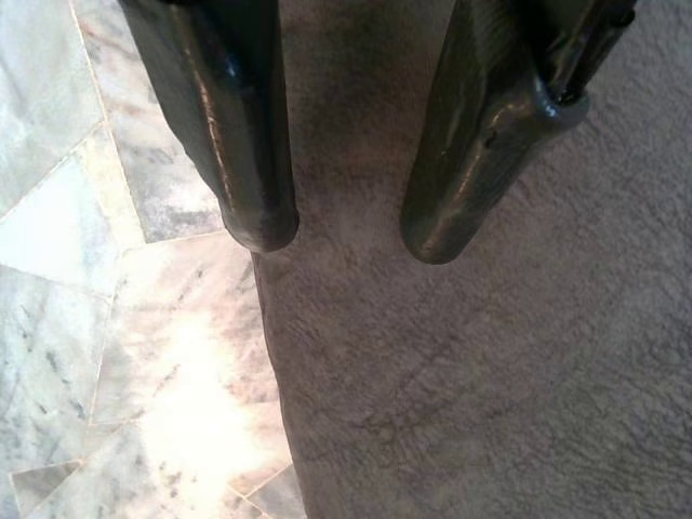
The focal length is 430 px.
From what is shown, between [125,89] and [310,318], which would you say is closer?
[310,318]

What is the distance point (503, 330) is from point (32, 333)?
92.4 cm

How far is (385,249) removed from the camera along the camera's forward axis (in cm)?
10.8

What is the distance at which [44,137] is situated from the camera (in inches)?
27.24

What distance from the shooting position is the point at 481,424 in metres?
0.11

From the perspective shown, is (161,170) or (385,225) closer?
(385,225)

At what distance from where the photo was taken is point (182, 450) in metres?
0.81

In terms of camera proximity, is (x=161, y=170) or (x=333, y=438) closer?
(x=333, y=438)

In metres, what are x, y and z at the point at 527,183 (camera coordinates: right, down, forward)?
(0.044, -0.019, 0.106)

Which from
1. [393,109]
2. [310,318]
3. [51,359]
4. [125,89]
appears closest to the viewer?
[393,109]

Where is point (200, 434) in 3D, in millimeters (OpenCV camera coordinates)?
(-277, 328, 795)

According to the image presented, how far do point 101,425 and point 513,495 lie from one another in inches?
35.81

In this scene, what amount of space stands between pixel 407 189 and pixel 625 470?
8.6 centimetres

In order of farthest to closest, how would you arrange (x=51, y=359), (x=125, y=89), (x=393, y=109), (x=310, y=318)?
(x=51, y=359), (x=125, y=89), (x=310, y=318), (x=393, y=109)

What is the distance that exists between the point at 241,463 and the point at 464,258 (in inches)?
32.45

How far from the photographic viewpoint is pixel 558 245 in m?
0.11

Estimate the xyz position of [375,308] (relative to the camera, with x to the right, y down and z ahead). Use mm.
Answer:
(7, 13, 114)

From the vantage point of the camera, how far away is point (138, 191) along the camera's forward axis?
27.38 inches

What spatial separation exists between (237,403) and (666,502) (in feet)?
2.46

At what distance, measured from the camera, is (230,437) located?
0.79m

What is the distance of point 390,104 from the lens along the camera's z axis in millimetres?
102

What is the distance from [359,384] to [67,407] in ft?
3.01

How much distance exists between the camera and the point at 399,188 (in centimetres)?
10.4
